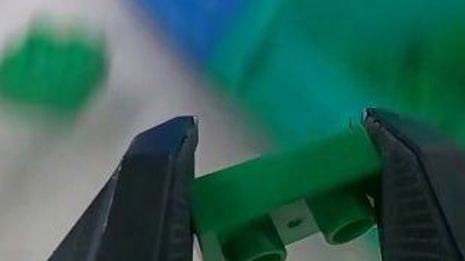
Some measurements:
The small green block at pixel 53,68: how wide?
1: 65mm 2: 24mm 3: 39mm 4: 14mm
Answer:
3
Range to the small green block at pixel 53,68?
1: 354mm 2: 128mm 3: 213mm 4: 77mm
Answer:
3
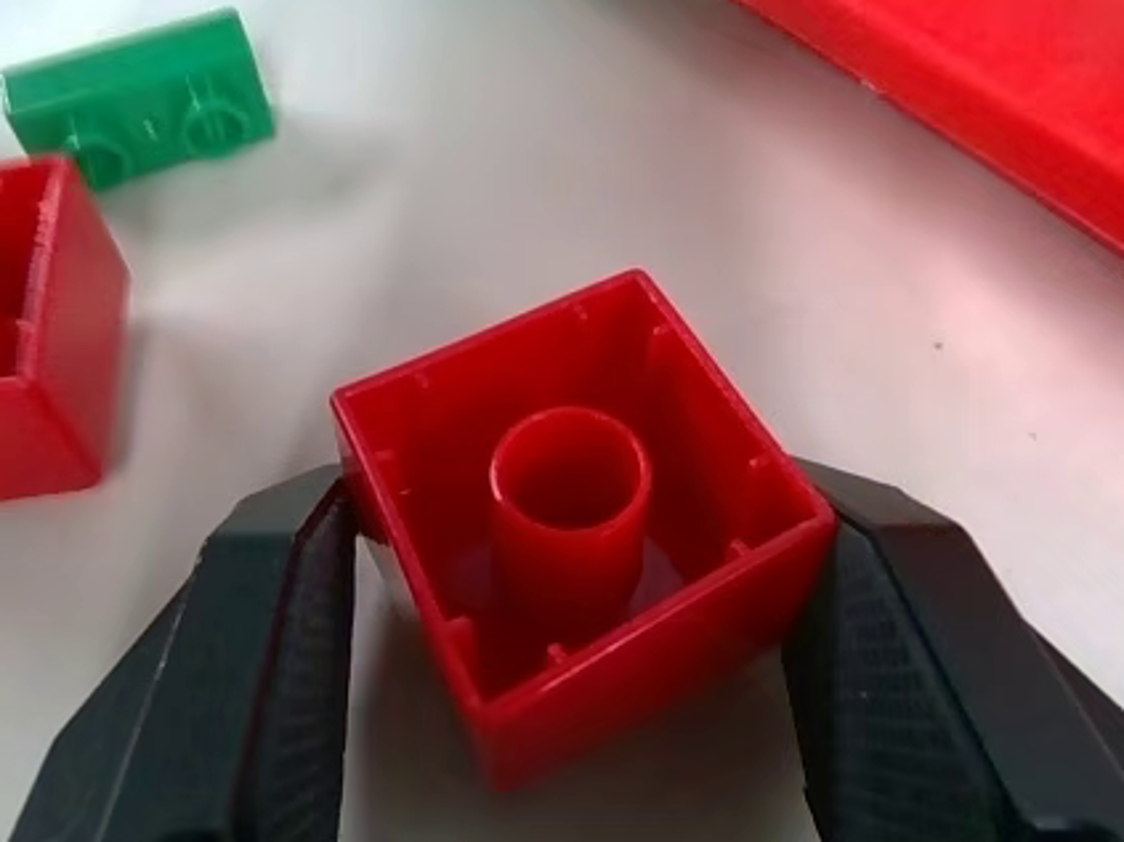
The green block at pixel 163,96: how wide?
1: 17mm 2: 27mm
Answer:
1
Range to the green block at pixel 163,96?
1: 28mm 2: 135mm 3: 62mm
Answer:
2
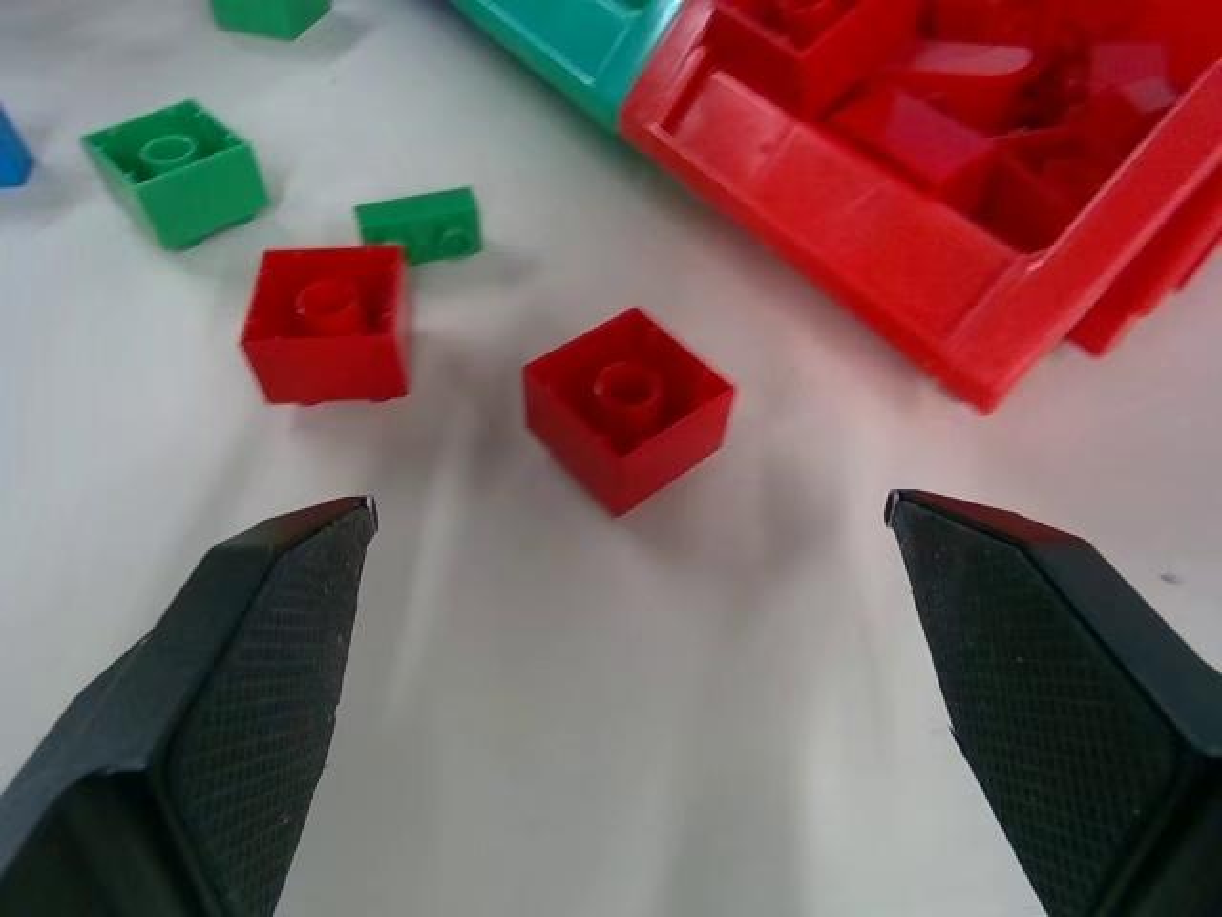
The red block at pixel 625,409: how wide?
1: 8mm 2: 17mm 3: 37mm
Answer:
3
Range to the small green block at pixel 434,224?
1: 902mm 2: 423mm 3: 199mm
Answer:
3
